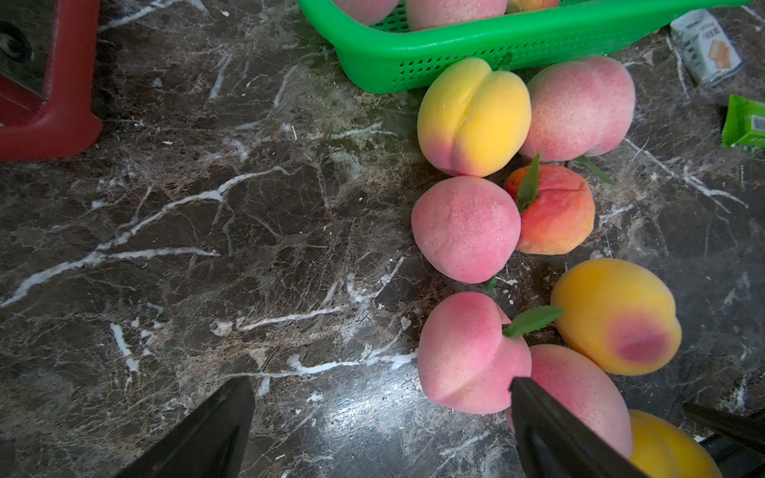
Input: If I wanted my jaws lined up with the peach at pixel column 617, row 322, how far would I slide sideways (cm)?
Output: 16.4 centimetres to the right.
Input: How much left-right adjustment before the fingers are lined up with the leaf at pixel column 530, row 183 (cm)?
Output: 11.3 centimetres to the right.
Input: With 3.4 centimetres more along my pointing direction, would I still be short of the peach at pixel column 617, row 322? Answer yes or no.
Output: Yes.
